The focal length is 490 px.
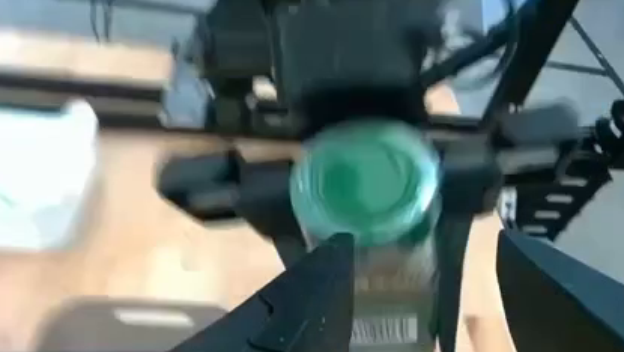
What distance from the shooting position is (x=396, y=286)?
0.152 m

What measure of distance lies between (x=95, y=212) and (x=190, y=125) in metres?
0.151

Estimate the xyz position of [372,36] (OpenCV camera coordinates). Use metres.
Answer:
(0.020, -0.047, 0.162)

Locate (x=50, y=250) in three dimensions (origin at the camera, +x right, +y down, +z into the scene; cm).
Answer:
(-25.1, 7.2, 51.1)

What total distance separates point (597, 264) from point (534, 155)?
6.118 ft

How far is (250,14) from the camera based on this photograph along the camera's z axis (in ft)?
1.807

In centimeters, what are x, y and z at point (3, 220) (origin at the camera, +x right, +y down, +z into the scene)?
(-26.7, 3.8, 46.4)

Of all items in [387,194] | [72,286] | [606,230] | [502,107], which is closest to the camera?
[387,194]

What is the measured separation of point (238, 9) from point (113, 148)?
0.734 ft

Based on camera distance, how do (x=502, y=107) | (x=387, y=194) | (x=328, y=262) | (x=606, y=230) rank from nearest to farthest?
1. (x=328, y=262)
2. (x=387, y=194)
3. (x=502, y=107)
4. (x=606, y=230)

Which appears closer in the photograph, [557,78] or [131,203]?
[131,203]

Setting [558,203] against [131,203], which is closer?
[131,203]

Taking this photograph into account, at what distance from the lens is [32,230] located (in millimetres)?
482

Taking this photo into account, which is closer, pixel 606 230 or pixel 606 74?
pixel 606 230

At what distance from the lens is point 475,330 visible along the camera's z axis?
50.8 centimetres

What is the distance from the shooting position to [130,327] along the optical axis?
16.54 inches

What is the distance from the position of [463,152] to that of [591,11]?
3.828 m

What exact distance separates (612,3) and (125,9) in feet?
11.063

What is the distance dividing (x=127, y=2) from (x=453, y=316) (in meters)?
2.472

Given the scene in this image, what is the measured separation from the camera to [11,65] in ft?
2.215

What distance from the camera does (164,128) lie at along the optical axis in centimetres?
63.2

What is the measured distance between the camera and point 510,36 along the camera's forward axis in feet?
1.812

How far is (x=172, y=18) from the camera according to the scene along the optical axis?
2.288 m
